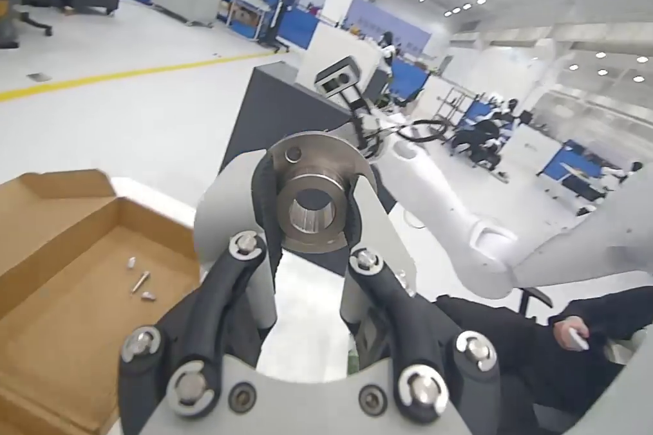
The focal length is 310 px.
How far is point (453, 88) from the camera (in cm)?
587.1
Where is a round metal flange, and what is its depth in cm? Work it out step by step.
Position in the image: (315, 162)
Edges: (318, 132), (332, 250)
Size in the image = √((332 - 318)² + (250 - 132)²) = 119 px
Real size ≈ 5.5 cm
Distance from the camera = focal length × real size / size in the image = 310 × 5.5 / 119 = 14.3 cm
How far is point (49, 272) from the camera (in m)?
0.443
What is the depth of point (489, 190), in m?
4.414
